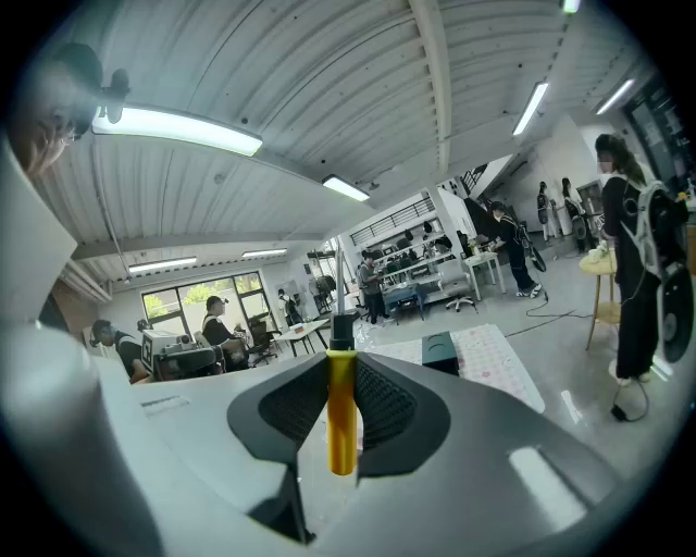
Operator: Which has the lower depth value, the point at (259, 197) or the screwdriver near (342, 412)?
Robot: Should be the screwdriver near (342, 412).
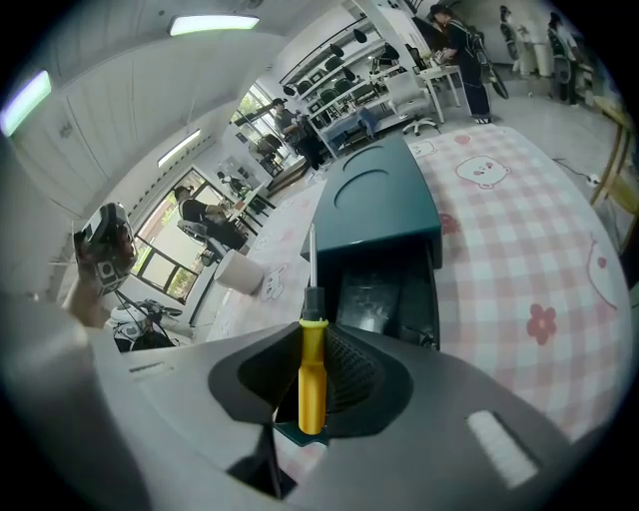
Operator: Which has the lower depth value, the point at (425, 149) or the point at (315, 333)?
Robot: Should be the point at (315, 333).
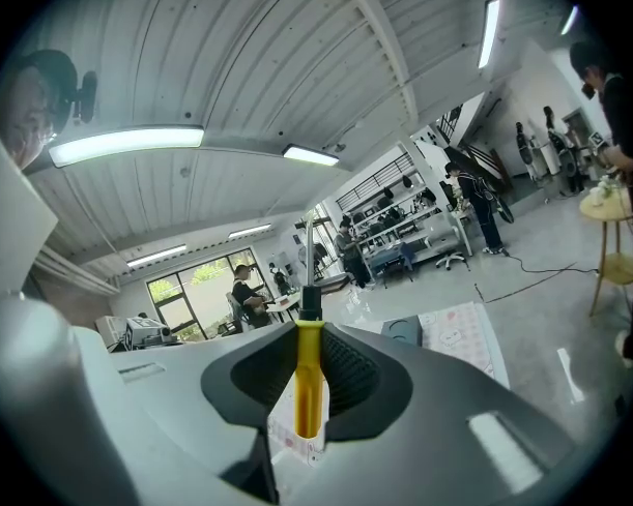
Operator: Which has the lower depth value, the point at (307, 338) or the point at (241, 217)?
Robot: Should be the point at (307, 338).
